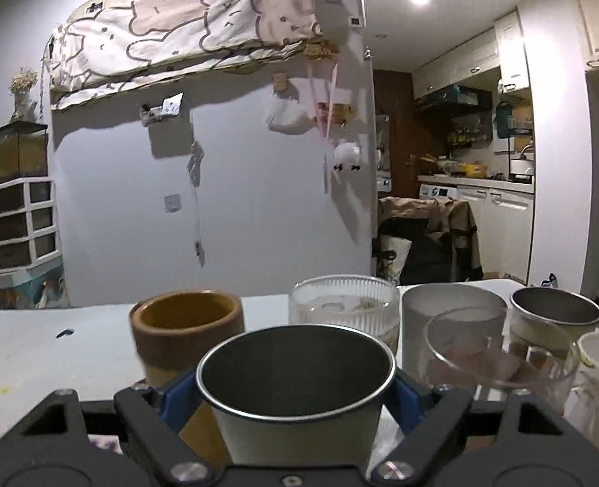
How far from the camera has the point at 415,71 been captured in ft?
10.037

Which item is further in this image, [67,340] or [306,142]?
[306,142]

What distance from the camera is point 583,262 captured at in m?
1.252

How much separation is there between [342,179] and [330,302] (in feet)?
3.209

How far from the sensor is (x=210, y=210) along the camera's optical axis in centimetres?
113.9

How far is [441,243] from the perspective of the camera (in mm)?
1288

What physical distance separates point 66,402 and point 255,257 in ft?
3.640

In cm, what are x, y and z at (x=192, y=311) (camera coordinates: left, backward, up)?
(7.5, -23.4, -4.7)

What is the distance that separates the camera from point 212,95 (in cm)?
106.3

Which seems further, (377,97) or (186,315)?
(377,97)

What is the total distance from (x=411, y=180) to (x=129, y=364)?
10.971 feet

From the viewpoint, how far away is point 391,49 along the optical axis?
2.524 meters

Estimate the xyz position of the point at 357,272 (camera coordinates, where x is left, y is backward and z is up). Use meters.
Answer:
(-0.203, -1.215, -0.098)

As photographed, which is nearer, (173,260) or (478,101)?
(173,260)

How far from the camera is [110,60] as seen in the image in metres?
0.959

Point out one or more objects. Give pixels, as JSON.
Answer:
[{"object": "metal cup", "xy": [296, 411]}, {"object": "clear glass", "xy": [496, 357]}, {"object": "ribbed glass", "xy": [342, 300]}, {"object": "frosted glass", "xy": [449, 310]}, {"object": "brown wooden cup", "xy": [186, 329]}]

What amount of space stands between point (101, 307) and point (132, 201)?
2.165 feet

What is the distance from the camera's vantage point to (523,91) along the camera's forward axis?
161.8 centimetres
